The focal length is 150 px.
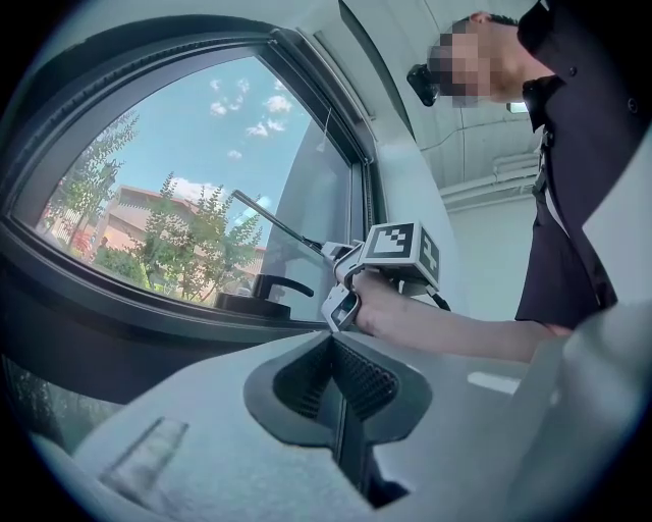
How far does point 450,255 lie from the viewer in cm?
40.9

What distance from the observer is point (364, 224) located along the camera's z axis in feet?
1.81

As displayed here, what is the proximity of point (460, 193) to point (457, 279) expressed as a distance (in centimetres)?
182.7

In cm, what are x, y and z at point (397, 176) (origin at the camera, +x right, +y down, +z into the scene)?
(32.5, -37.3, 63.3)

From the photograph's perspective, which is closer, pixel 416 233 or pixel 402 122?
pixel 416 233

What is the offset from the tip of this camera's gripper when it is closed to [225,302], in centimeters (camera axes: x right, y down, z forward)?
(-13.2, 0.2, 5.3)

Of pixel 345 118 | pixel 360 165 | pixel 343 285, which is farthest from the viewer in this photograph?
pixel 360 165

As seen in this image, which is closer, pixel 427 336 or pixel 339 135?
pixel 427 336

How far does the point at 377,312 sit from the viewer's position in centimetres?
16.6

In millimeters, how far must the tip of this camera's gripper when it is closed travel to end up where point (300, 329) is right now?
130

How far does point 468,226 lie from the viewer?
1598 mm

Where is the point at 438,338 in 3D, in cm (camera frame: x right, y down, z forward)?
(11.2, 8.3, 12.5)

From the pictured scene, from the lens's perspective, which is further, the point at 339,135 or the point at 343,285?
the point at 339,135

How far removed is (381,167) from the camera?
0.71 meters

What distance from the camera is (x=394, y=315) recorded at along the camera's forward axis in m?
0.15

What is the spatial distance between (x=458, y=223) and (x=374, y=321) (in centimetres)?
233.5

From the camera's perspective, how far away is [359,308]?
18.4cm

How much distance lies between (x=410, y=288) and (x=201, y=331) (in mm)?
239

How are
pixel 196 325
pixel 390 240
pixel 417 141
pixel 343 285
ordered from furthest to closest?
pixel 417 141 > pixel 343 285 > pixel 390 240 > pixel 196 325

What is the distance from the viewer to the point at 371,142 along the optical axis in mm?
798

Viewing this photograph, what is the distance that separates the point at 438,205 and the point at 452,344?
537 mm

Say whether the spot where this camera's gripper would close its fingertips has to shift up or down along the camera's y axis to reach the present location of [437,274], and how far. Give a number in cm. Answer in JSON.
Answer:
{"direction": "up", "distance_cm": 3.2}

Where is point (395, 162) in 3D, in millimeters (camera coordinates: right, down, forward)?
(342, -477, 669)

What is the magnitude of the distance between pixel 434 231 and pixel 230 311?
0.59 m

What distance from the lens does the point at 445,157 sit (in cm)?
140.2

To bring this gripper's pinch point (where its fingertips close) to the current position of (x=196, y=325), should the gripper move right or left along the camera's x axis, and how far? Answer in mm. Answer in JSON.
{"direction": "left", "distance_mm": 123}

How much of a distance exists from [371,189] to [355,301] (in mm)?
575
